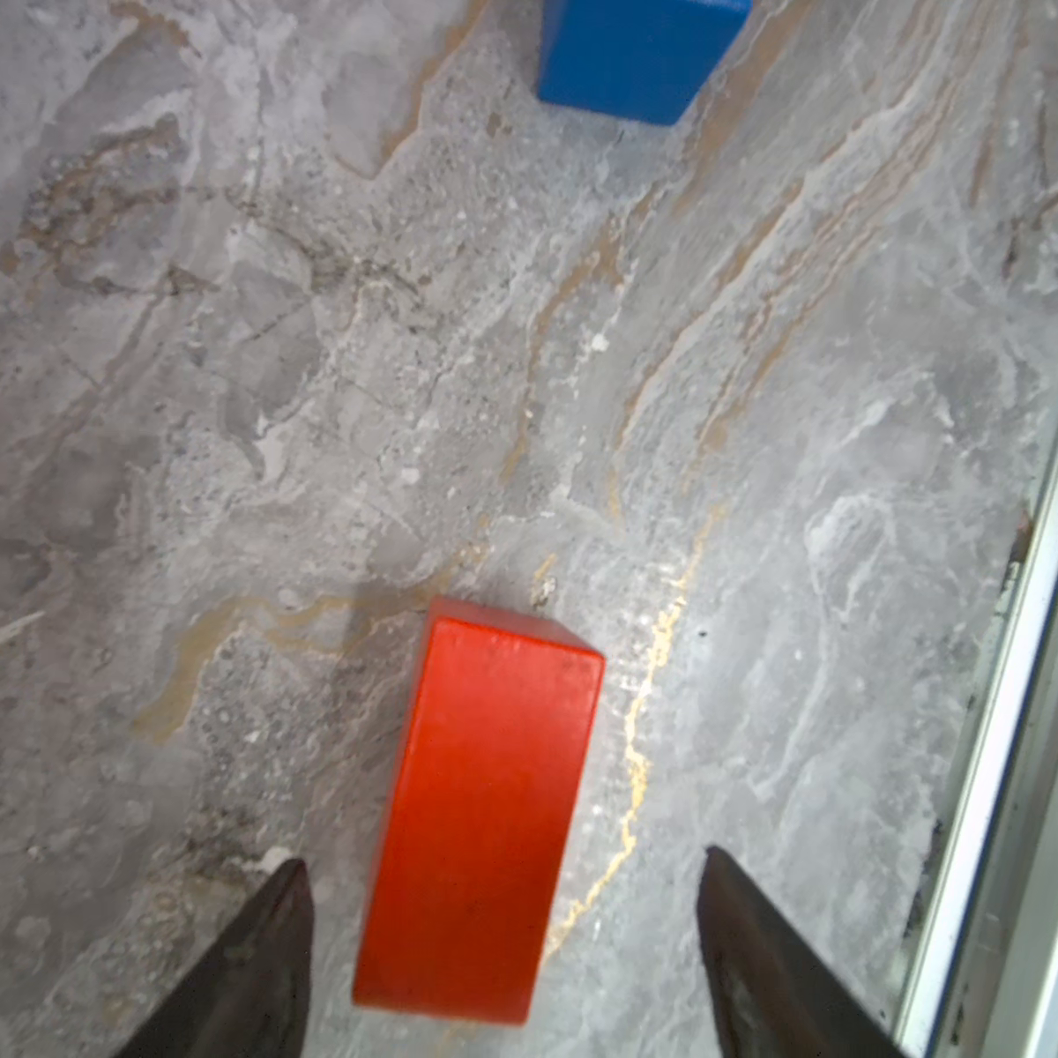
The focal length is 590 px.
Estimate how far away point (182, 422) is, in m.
0.111
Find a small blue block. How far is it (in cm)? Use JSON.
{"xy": [629, 53], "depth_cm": 10.5}
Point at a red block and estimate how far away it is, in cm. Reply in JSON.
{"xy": [511, 681], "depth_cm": 9.1}
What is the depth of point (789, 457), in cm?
13.0
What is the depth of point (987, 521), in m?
0.139
